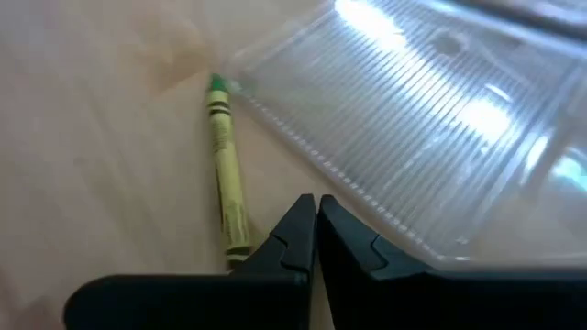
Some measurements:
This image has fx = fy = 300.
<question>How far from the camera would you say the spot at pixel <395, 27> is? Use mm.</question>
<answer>The camera is 158 mm from the spot at pixel <395, 27>.</answer>
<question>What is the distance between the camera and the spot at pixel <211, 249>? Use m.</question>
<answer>Depth: 0.102 m.</answer>
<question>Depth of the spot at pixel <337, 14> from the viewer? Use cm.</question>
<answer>Roughly 16.1 cm.</answer>
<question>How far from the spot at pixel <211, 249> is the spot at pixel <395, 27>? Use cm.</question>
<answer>I'd say 14.3 cm.</answer>
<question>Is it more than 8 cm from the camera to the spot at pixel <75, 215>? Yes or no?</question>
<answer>yes</answer>
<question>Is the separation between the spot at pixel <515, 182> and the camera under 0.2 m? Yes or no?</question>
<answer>yes</answer>
